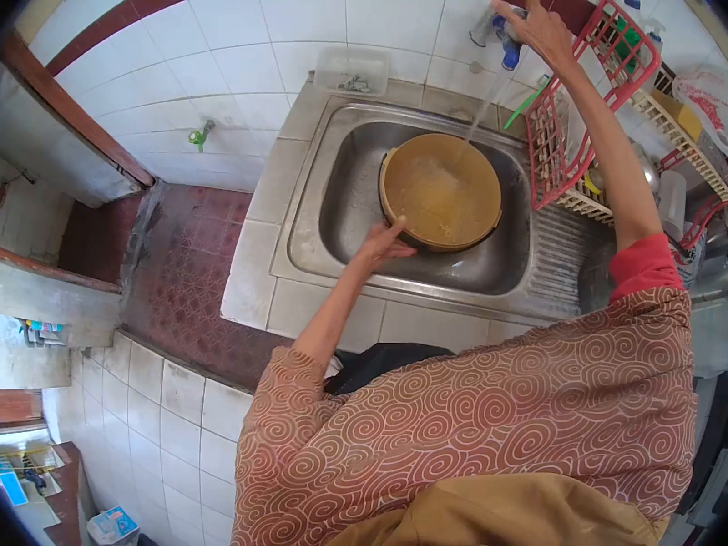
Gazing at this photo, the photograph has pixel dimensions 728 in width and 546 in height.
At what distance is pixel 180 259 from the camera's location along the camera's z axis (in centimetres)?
144.9

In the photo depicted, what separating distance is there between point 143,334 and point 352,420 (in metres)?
1.788

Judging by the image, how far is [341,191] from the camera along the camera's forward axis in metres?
0.618

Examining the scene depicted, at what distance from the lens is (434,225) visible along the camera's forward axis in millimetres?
619

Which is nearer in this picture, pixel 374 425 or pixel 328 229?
pixel 374 425

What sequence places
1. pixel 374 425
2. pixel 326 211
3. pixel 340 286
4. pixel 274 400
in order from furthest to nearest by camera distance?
pixel 326 211 > pixel 340 286 > pixel 274 400 > pixel 374 425

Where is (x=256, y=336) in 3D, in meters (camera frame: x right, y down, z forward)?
(-0.545, 0.324, 1.318)

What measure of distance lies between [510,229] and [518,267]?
0.359ft

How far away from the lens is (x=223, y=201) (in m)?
1.521

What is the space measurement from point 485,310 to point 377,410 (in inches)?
12.49

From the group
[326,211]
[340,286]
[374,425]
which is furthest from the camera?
[326,211]

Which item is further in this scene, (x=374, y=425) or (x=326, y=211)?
(x=326, y=211)

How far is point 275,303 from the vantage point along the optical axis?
48.1 cm

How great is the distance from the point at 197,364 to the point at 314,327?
4.564 feet

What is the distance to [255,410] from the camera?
0.275 metres

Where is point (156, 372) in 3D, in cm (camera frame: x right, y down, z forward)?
(-119.0, 58.2, 120.9)

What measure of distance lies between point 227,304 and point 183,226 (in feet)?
4.630

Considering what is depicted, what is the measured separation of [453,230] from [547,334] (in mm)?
408

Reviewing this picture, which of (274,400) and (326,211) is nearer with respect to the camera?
(274,400)

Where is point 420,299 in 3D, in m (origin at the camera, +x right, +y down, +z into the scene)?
(0.099, 0.046, 0.485)

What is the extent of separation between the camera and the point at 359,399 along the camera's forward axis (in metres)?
0.270

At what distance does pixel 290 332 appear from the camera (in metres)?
0.474

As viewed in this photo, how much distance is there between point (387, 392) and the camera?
0.276 m
